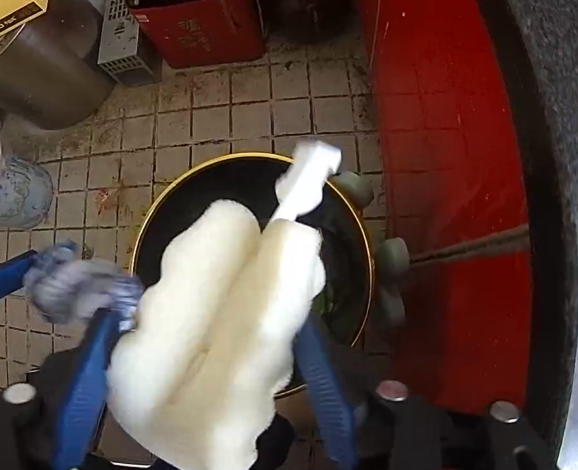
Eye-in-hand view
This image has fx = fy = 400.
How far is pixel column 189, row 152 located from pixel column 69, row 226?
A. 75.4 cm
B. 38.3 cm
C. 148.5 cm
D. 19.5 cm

B.

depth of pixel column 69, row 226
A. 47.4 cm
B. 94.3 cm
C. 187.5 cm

B.

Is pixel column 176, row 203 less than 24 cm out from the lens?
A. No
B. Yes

A.

